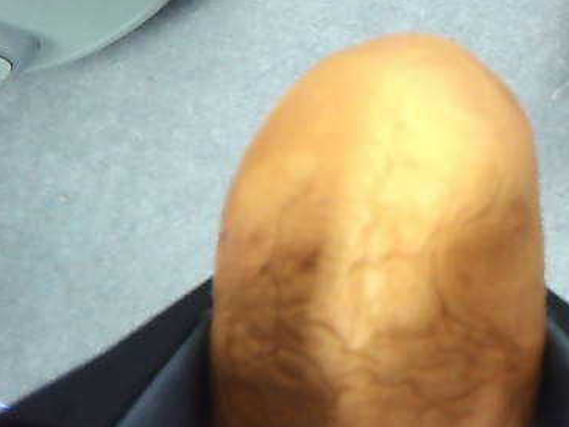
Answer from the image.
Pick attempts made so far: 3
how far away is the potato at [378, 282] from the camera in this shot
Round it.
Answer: 3 inches
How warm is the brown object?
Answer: I can't tell its temperature from the photo.
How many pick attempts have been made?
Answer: 3 pick attempts have been made so far.
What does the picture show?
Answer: A large, rounded, orange-brown object with dark, crack-like lines fills much of the view between dark gripper parts, above a pale grey surface with part of a grey curved object at the top left.
